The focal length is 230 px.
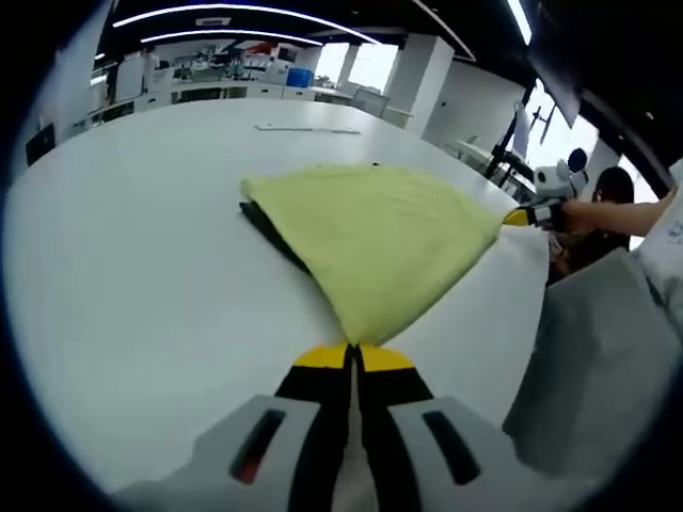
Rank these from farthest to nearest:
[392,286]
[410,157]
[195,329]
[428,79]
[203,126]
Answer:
[428,79] → [410,157] → [203,126] → [392,286] → [195,329]

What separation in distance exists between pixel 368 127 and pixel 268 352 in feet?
2.49

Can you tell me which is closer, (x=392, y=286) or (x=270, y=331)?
(x=270, y=331)

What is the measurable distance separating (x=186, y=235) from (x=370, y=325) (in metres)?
0.17

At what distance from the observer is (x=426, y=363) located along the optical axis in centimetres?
13.4

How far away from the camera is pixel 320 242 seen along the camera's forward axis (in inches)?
7.04

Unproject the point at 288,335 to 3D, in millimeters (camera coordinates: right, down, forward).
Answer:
(-38, 52, 126)

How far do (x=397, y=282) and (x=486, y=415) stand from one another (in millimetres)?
129

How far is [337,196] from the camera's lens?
244 mm

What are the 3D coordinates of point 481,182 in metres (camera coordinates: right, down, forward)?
(0.421, -0.215, 0.613)

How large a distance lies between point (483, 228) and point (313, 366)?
33.2cm

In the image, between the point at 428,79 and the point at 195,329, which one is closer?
the point at 195,329

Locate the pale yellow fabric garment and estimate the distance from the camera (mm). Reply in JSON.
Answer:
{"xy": [374, 230], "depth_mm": 212}

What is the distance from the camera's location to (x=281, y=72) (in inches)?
83.27

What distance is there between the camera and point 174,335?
9.7 cm

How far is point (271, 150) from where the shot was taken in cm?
32.7

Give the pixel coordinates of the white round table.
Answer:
[139,235]

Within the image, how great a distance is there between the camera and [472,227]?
298mm

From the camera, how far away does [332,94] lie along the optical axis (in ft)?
7.73
